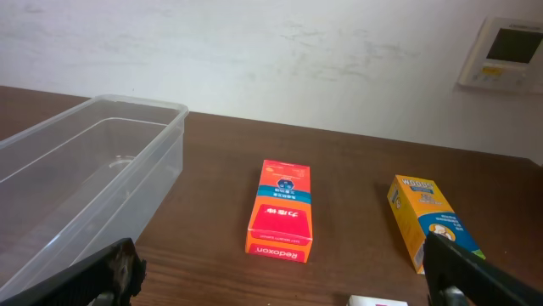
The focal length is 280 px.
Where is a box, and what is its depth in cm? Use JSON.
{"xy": [280, 230], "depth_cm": 28.6}
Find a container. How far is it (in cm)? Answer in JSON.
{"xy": [91, 166], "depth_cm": 38.5}
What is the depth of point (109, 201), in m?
0.216
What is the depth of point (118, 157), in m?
0.429
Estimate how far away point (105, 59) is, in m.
0.603
